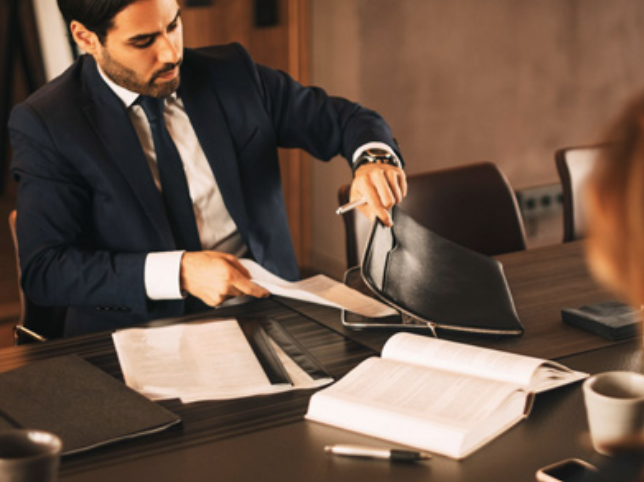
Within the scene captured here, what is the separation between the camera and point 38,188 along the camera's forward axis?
7.27ft

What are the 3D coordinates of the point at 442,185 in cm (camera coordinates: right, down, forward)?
(30, -14, 261)

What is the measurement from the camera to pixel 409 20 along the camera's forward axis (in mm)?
4207

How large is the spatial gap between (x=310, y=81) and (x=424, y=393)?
2906mm

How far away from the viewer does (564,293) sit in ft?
6.71

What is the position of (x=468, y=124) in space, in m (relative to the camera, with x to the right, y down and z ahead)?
(0.63, -0.50, 4.46)

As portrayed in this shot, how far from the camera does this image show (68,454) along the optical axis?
1.44m

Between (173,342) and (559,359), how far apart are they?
66 cm

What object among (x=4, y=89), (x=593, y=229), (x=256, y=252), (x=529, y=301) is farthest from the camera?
(x=4, y=89)

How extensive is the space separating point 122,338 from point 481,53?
9.54 ft

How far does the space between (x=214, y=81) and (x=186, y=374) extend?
99 centimetres

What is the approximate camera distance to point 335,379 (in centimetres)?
166

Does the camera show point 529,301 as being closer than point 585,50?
Yes

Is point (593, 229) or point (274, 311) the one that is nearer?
point (593, 229)

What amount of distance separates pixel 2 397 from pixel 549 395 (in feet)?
2.72

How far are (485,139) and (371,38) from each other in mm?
725

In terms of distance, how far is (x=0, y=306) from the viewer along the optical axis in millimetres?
4224

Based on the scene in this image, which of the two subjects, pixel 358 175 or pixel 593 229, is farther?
pixel 358 175

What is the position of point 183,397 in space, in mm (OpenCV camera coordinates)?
(-211, 240, 1619)

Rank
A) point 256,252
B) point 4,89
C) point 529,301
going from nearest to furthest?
point 529,301 < point 256,252 < point 4,89

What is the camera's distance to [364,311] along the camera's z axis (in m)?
1.91

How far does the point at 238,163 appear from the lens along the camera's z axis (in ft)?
8.13

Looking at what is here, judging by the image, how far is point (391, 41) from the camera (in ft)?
13.7
